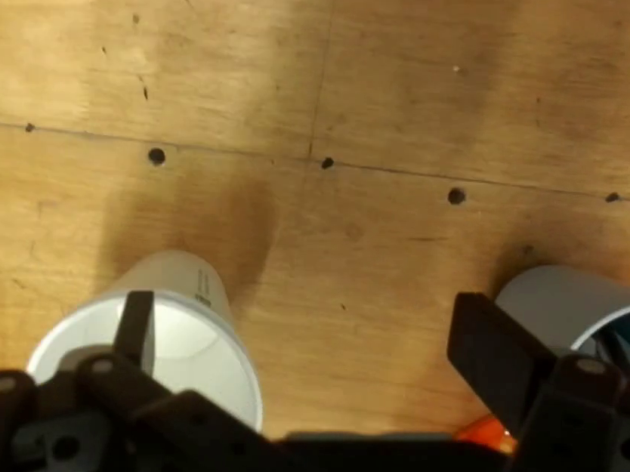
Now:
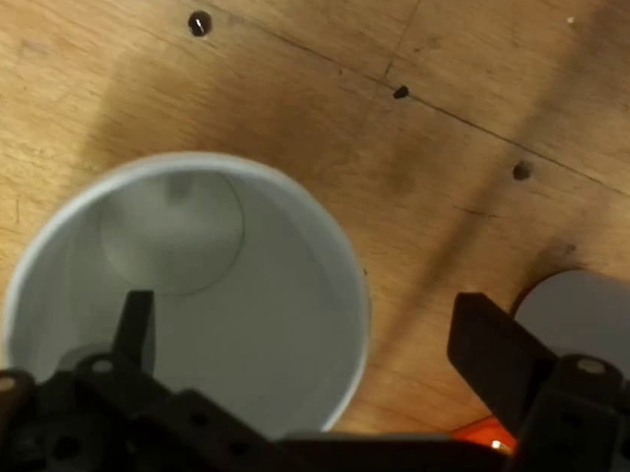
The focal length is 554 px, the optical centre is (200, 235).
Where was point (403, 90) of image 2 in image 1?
[328, 160]
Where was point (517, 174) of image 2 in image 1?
[453, 200]
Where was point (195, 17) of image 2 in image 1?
[151, 154]
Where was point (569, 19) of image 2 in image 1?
[455, 68]
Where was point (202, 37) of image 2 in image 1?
[160, 165]
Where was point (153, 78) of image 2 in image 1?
[134, 203]
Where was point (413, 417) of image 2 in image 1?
[428, 419]
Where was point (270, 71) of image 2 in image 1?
[218, 175]
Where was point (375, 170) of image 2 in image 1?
[325, 226]
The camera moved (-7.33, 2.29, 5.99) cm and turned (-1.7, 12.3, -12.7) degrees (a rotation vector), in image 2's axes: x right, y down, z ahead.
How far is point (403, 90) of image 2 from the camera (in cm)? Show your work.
Match in image 1: (328, 160)
Lens distortion: small
Without the rotation = (328, 160) rotated by (1.7, -12.3, 12.7) degrees = (223, 162)
Disparity in x = 223 - 403 = -180 px
Pixels from centre = 223 - 200 = 23 px
Depth = (focal length · move right - pixels from centre · move ahead) / disparity = (554 · (-7.33) - 23 · 5.99) / (-180) = (-4060.82 - 137.77) / (-180) = -4198.59 / (-180) = 23.3 cm
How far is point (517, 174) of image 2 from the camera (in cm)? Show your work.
Match in image 1: (453, 200)
Lens distortion: small
Without the rotation = (453, 200) rotated by (1.7, -12.3, 12.7) degrees = (324, 227)
Disparity in x = 324 - 517 = -193 px
Pixels from centre = 324 - 200 = 124 px
Depth = (focal length · move right - pixels from centre · move ahead) / disparity = (554 · (-7.33) - 124 · 5.99) / (-193) = (-4060.82 - 742.76) / (-193) = -4803.58 / (-193) = 24.9 cm
